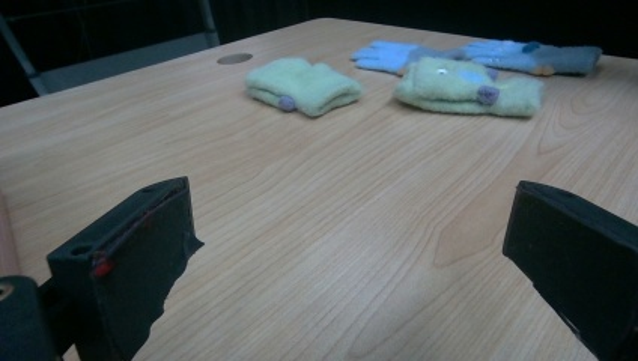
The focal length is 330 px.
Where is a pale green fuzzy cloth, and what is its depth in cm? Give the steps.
Pixel: (446, 86)
Edge pixels: (402, 81), (541, 96)
Size in pixels = √((541 − 402)² + (96 − 81)²) = 140 px
Actual size ≈ 10.9 cm
Depth = focal length × actual size ÷ size in pixels = 330 × 10.9 ÷ 140 = 25.7 cm
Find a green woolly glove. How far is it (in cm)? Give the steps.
Pixel: (294, 84)
Edge pixels: (248, 74), (357, 99)
Size in pixels = √((357 − 248)² + (99 − 74)²) = 112 px
Actual size ≈ 11.1 cm
Depth = focal length × actual size ÷ size in pixels = 330 × 11.1 ÷ 112 = 32.7 cm
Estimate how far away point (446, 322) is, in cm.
13.2
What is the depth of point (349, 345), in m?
0.127
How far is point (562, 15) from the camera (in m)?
0.422
